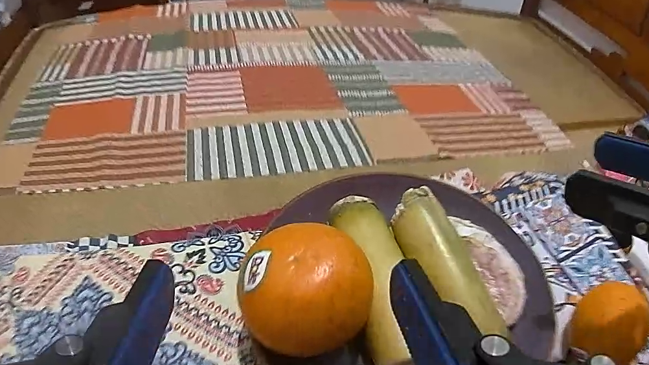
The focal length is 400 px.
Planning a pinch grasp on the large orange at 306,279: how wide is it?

6.3 centimetres

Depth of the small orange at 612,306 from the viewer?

17.3 centimetres

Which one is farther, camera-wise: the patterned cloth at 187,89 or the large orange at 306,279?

the patterned cloth

